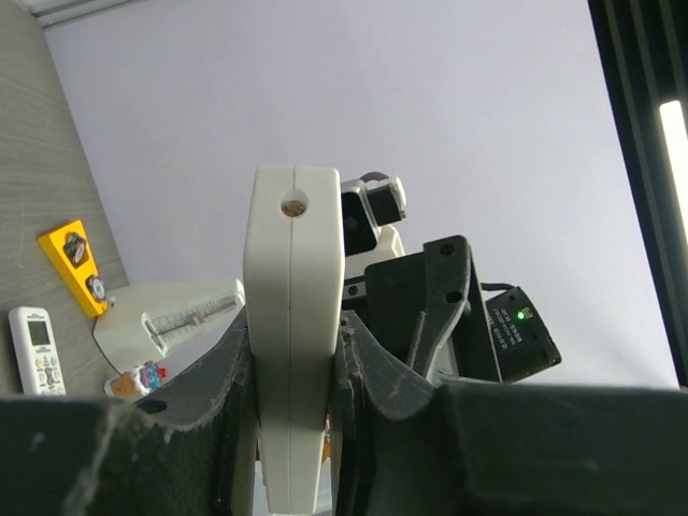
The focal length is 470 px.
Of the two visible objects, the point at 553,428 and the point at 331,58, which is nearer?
the point at 553,428

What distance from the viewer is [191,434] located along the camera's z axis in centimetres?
5.0

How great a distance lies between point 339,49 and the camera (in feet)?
2.678

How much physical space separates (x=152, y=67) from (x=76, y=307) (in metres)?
0.449

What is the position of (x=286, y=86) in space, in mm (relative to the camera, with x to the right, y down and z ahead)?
(-102, -302, 812)

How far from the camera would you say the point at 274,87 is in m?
0.810

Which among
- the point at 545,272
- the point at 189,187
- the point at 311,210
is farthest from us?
the point at 545,272

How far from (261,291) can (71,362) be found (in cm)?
54.6

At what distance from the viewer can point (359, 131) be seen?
0.833 m

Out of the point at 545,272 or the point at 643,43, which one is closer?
the point at 545,272

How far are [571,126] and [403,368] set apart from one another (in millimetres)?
916

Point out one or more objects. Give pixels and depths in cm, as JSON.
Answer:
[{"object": "remote", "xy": [40, 353], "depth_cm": 43.8}]

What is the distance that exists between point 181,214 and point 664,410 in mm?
841

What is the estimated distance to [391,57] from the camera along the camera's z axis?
0.828 meters

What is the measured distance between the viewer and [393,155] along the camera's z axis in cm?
84.4

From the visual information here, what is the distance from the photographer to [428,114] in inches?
33.23

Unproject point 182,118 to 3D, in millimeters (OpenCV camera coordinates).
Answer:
(-285, -245, 797)

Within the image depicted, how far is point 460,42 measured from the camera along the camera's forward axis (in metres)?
0.839
